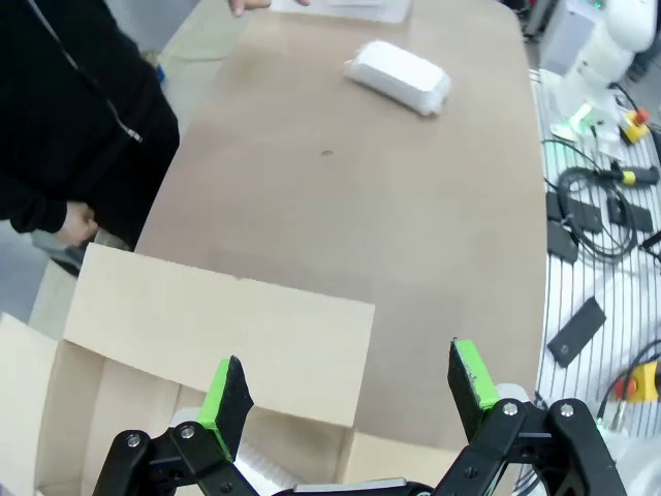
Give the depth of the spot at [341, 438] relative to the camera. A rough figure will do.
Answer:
approx. 16 inches
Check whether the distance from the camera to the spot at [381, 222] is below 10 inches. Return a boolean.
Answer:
false
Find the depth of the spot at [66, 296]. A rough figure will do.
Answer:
approx. 55 inches
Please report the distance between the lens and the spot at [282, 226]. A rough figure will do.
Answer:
approx. 20 inches
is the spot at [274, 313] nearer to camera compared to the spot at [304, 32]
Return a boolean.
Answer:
true
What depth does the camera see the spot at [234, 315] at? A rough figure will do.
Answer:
approx. 14 inches
